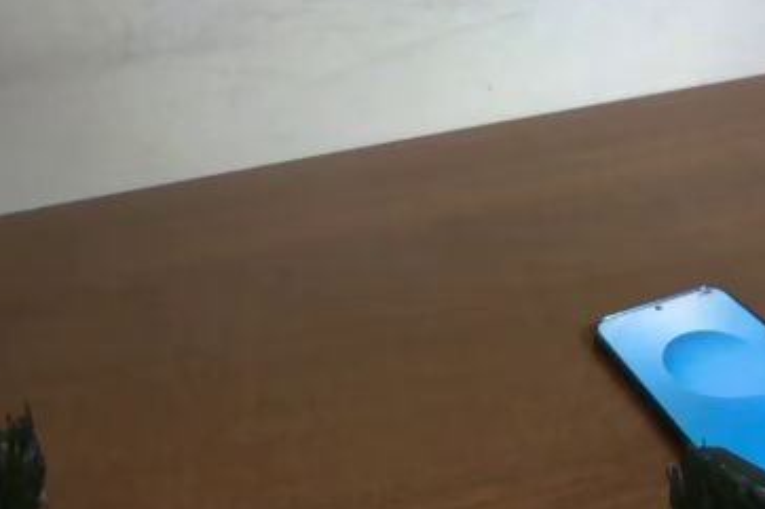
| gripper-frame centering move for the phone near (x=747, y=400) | 16.5 centimeters right, 12.3 centimeters down |
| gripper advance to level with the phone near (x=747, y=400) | 16.5 centimeters |
